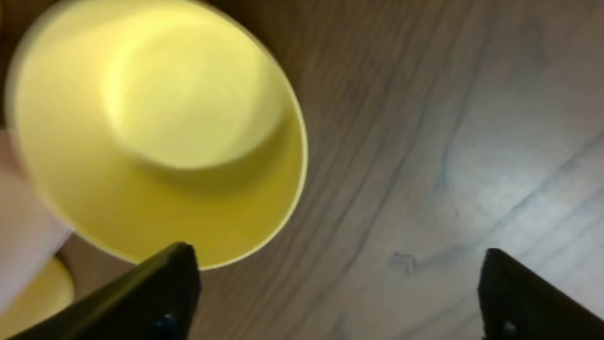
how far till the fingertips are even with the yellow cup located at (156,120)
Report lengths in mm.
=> 115
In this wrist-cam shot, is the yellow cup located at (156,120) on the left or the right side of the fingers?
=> left
